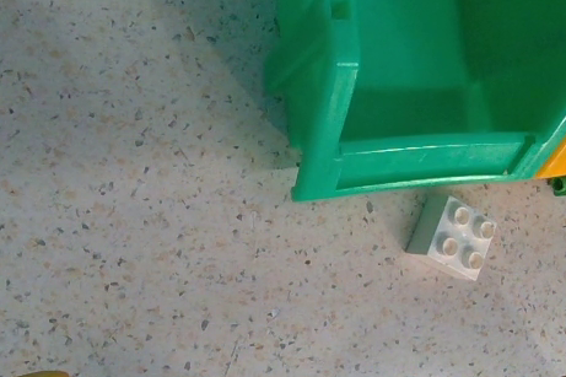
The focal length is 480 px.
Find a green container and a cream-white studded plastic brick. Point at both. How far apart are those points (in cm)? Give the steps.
Green container: at (440, 59), depth: about 24.6 cm
Cream-white studded plastic brick: at (453, 235), depth: about 22.9 cm
Offset across the image: about 9.0 cm
Depth offset = 24.6 - 22.9 = 1.7 cm
Total distance = sqrt(offset across the image^2 + depth offset^2) = sqrt(9.0^2 + 1.7^2) = 9.2 cm
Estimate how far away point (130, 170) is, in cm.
19.8
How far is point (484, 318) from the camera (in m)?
0.26
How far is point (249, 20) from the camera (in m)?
0.21
